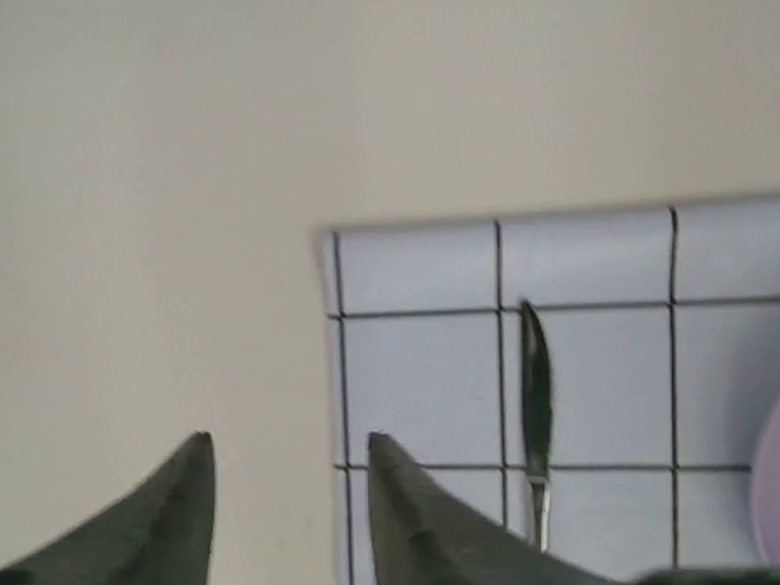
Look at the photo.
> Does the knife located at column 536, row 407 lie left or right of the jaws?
right
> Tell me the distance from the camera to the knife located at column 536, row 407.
35.2 centimetres
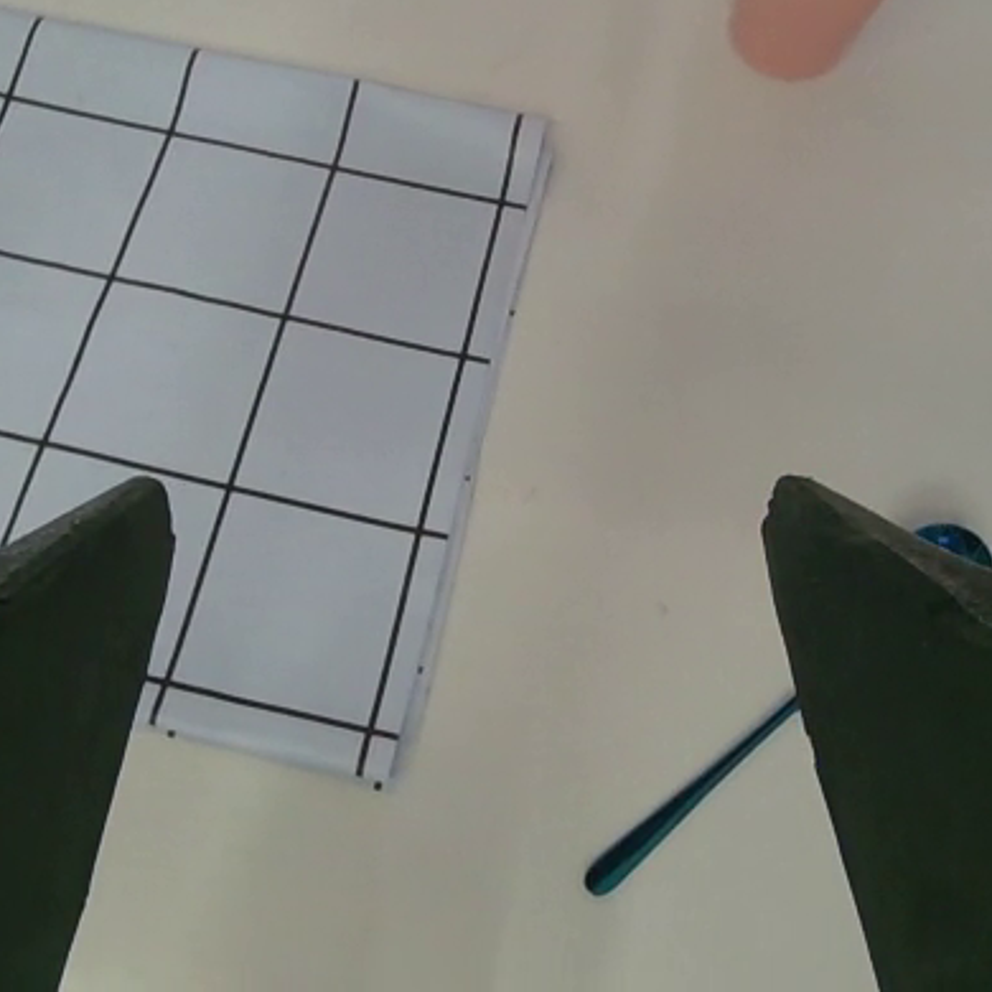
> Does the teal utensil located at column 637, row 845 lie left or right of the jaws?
right
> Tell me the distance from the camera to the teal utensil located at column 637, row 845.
37.6 centimetres
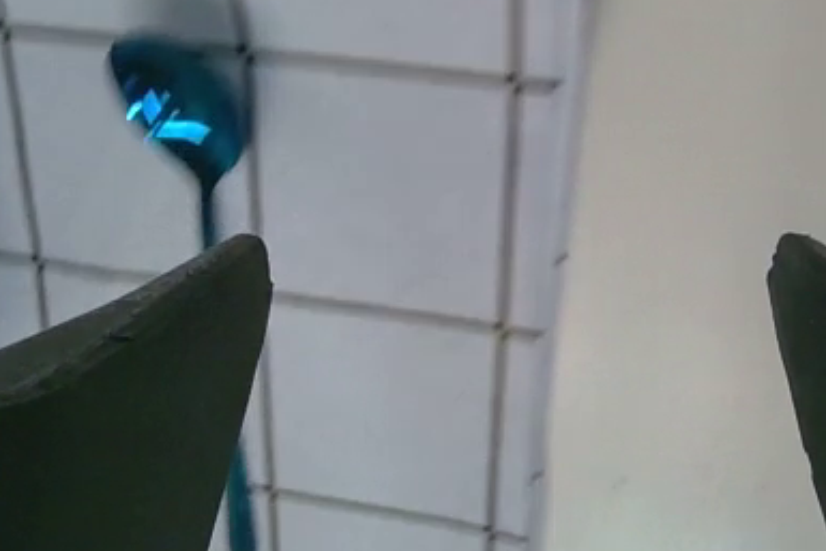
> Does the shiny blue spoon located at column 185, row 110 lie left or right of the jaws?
left
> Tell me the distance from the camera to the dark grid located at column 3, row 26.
26.3 centimetres
